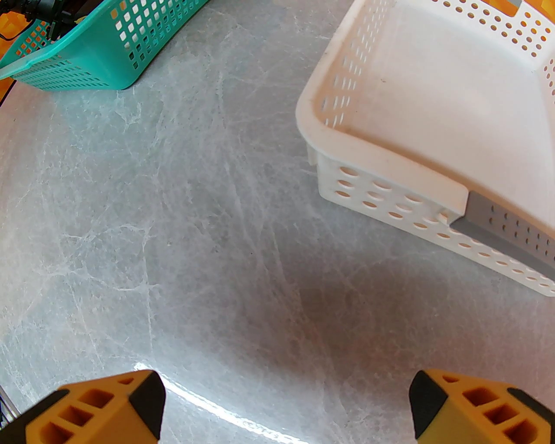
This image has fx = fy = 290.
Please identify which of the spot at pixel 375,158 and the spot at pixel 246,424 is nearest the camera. the spot at pixel 375,158
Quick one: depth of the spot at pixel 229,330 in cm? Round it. about 16cm
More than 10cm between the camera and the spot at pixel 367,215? yes
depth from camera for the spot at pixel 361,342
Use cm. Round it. about 15cm
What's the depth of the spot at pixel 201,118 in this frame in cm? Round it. about 19cm
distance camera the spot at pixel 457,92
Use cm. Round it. about 18cm
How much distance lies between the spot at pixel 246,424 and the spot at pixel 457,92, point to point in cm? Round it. about 28cm
